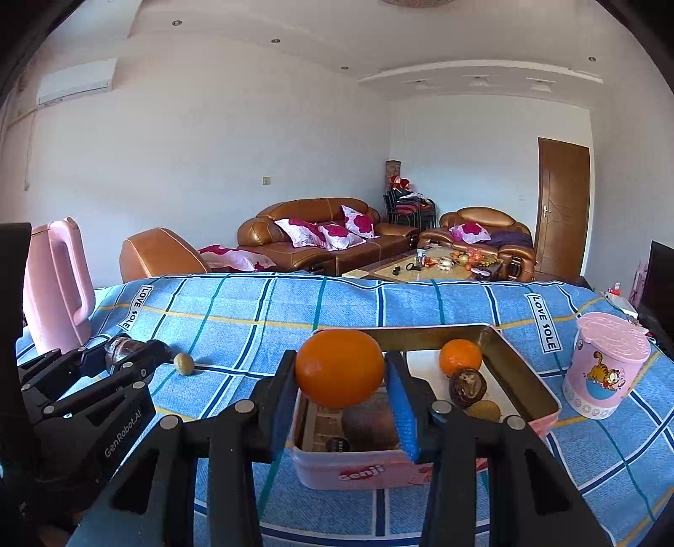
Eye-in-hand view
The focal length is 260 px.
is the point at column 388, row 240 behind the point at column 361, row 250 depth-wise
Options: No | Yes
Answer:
Yes
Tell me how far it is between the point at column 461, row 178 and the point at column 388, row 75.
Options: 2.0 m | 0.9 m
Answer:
2.0 m
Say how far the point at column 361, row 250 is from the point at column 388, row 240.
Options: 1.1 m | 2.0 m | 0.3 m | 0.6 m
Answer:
0.6 m
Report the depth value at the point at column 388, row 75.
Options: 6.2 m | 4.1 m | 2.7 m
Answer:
2.7 m
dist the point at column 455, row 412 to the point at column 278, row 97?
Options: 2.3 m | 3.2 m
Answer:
3.2 m
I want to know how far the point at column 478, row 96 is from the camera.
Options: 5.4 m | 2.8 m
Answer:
2.8 m
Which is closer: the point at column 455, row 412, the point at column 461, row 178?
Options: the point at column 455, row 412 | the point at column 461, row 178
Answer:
the point at column 455, row 412
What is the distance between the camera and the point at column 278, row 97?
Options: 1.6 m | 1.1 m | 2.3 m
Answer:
2.3 m
